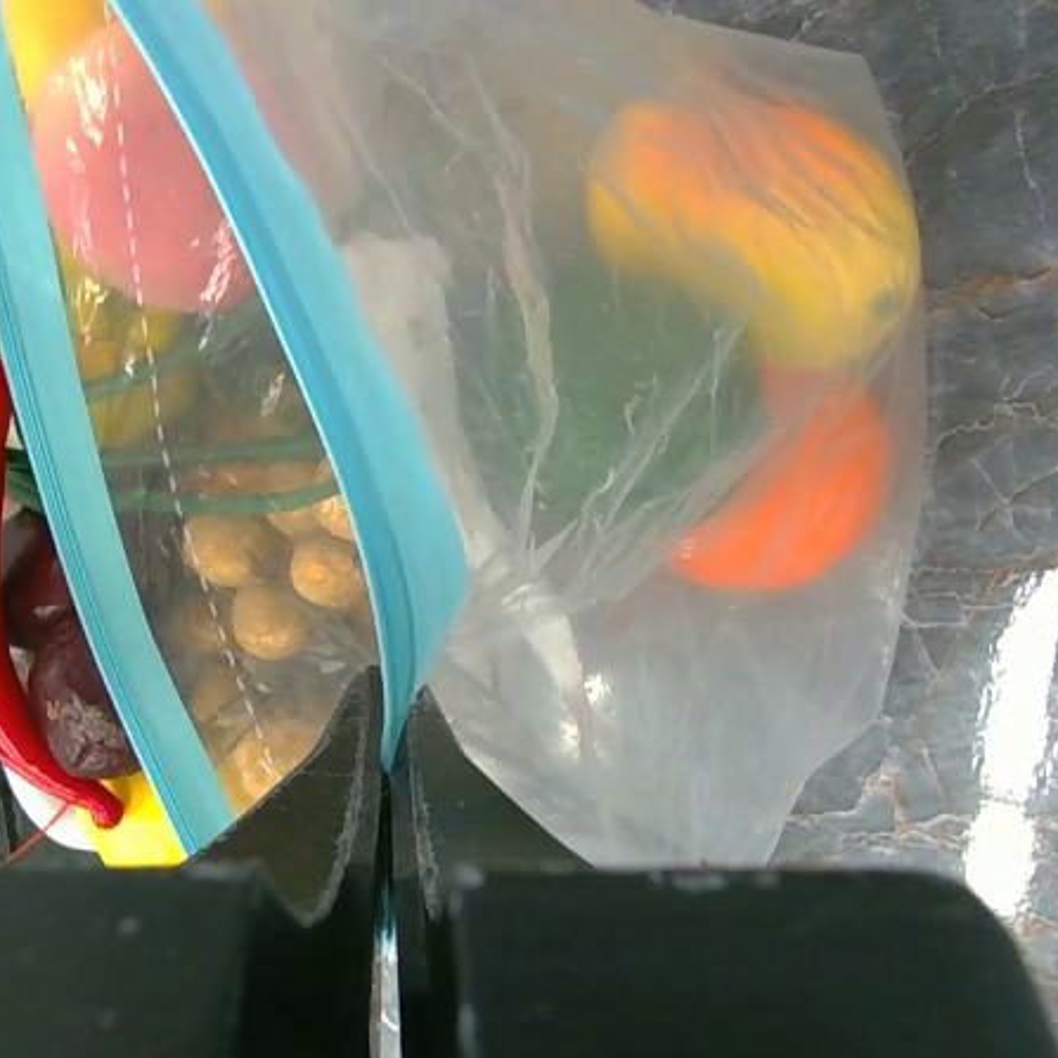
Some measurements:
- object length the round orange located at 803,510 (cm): 7.1
